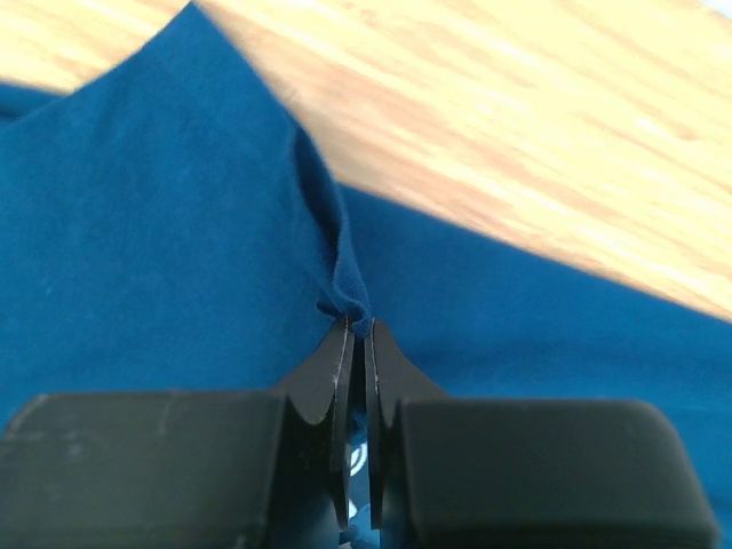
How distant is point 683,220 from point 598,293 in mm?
48

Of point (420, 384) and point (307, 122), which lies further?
point (307, 122)

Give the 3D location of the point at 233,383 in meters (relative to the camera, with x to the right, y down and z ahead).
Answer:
(-0.051, 0.042, 0.171)

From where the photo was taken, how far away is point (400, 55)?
0.168 meters

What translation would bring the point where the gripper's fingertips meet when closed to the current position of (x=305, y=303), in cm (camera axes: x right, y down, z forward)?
(-2.1, -0.7, 2.1)

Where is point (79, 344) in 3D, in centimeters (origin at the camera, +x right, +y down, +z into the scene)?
(-10.5, 2.6, 16.1)

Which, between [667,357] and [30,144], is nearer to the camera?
[30,144]

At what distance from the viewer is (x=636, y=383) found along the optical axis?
0.637 feet

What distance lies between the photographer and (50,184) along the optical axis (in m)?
0.155

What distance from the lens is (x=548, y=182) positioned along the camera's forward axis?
181 millimetres

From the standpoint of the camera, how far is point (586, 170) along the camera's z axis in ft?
0.598

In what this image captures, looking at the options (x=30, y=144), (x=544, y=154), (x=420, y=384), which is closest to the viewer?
(x=420, y=384)

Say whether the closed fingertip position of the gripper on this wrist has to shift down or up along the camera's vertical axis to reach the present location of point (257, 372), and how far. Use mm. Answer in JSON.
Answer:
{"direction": "down", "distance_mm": 20}

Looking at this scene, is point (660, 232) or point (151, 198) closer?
point (151, 198)

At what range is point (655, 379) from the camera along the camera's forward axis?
7.67 inches

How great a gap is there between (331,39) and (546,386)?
16.3 cm

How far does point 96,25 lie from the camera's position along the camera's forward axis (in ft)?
0.507

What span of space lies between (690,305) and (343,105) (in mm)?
171

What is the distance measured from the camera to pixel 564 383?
19.0 cm

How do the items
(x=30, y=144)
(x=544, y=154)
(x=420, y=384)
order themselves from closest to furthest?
1. (x=420, y=384)
2. (x=30, y=144)
3. (x=544, y=154)

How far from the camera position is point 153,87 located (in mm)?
156

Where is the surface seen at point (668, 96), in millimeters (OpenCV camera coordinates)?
(124, -73, 183)

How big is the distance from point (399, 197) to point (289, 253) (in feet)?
0.155

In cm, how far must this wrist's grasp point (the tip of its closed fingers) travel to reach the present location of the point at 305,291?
3.1

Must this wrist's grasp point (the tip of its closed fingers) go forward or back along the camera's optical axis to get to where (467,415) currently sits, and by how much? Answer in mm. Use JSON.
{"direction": "back", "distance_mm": 116}

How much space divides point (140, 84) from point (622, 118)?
0.186 m

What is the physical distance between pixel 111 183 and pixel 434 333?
0.132 m
